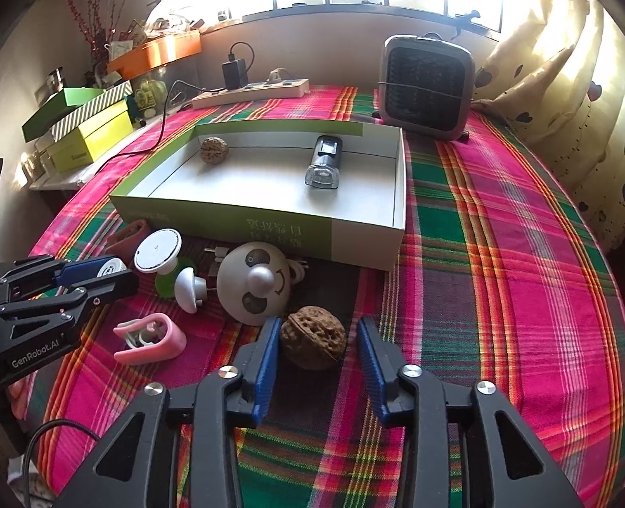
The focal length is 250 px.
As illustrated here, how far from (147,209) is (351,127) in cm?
19.7

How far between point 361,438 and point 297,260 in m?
0.103

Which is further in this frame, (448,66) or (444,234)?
(448,66)

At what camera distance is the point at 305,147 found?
252 millimetres

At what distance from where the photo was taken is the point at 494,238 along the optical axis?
0.533 ft

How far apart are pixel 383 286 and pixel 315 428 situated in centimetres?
8.6

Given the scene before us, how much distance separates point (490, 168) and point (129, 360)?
0.373 m

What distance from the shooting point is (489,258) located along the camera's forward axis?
5.94 inches

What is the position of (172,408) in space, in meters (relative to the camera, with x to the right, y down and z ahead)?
(-0.044, 0.048, 0.060)

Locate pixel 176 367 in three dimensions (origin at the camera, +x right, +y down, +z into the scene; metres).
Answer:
(-0.075, 0.062, 0.115)

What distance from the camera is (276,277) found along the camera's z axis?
0.129 meters

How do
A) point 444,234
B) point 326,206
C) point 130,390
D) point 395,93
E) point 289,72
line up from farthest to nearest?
point 289,72
point 395,93
point 326,206
point 444,234
point 130,390

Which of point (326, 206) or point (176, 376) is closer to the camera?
point (176, 376)

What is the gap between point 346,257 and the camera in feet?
0.487

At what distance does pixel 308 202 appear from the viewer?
0.636ft

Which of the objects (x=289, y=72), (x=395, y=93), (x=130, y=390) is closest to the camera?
(x=130, y=390)

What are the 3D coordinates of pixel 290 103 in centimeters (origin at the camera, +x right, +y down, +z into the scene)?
(-3.8, -26.1, 38.5)

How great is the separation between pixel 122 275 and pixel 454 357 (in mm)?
205

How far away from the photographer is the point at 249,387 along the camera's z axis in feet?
0.236

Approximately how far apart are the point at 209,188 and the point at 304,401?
0.196m

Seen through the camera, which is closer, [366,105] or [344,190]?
[344,190]

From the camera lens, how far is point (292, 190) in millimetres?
206

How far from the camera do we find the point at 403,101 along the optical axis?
0.256m
